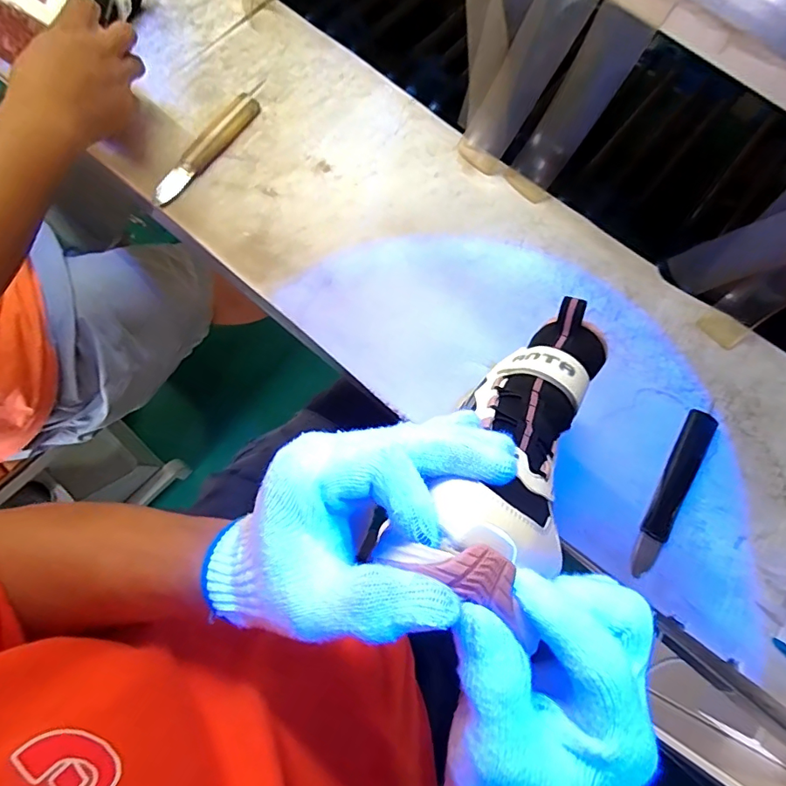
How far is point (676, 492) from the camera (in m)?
0.446
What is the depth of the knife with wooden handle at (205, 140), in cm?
53.5
